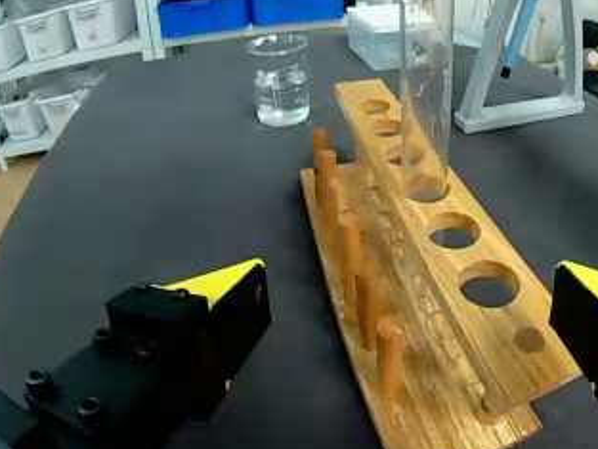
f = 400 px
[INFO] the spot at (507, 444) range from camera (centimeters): 14.2
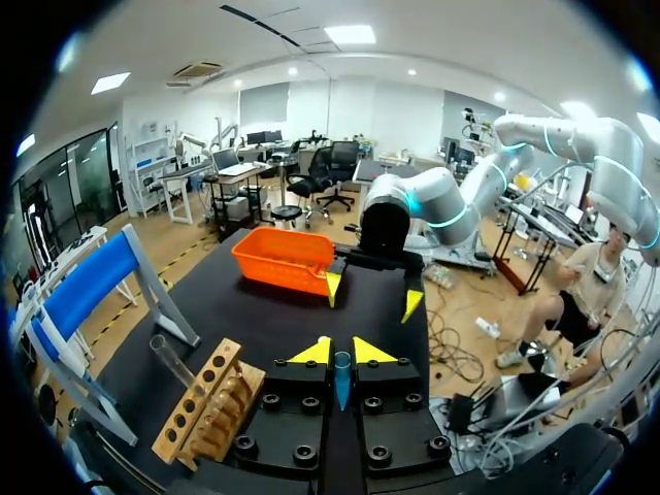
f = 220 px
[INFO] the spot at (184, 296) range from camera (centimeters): 47.7
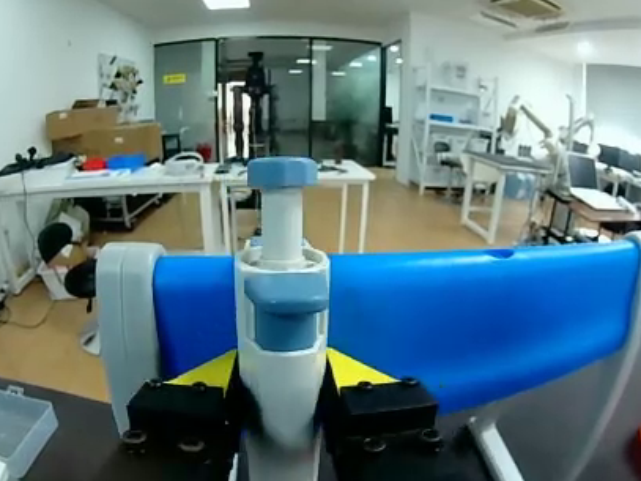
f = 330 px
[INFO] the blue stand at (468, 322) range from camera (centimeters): 11.8
